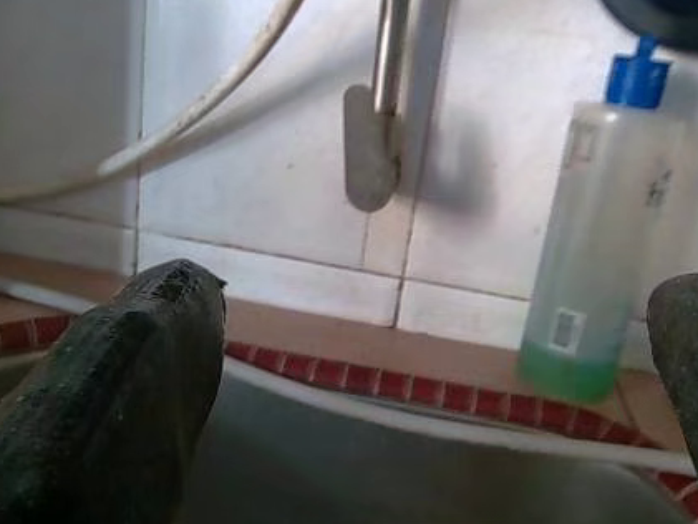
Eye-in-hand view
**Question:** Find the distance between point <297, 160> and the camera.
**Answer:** roughly 44.0 cm

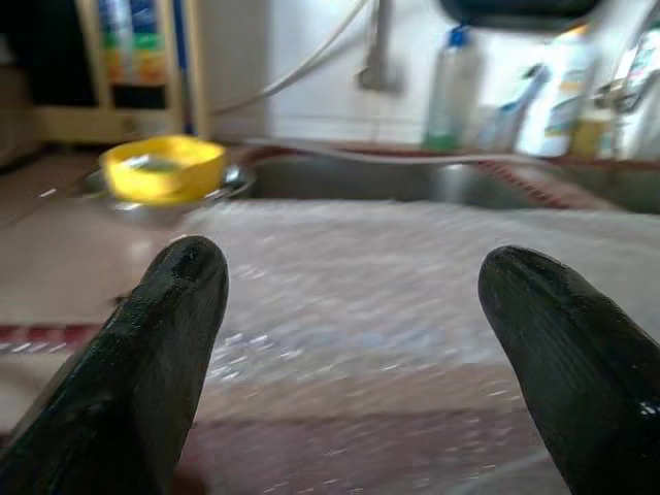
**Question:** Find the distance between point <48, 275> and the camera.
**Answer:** roughly 30.1 cm

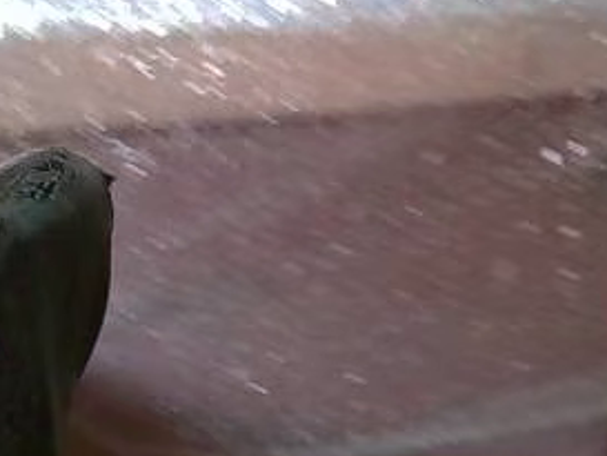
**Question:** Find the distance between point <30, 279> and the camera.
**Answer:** roughly 7.8 cm

